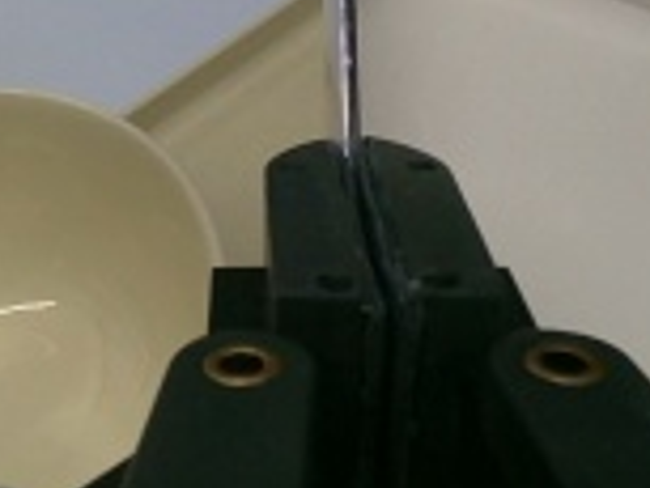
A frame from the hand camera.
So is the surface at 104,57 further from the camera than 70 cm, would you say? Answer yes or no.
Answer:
No.
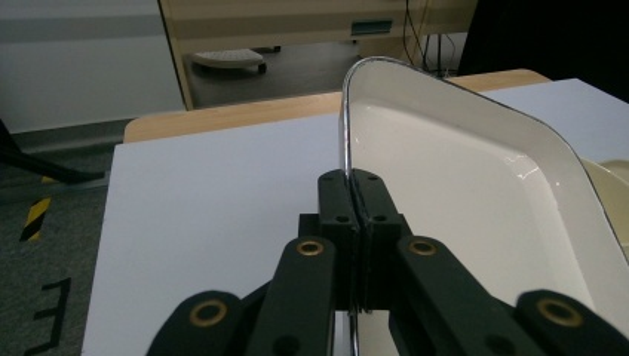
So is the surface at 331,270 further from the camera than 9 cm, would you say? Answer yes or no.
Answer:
No.
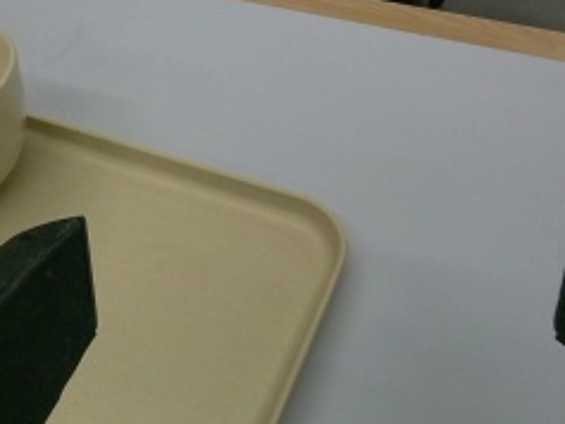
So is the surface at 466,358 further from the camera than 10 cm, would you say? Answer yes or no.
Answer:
Yes.
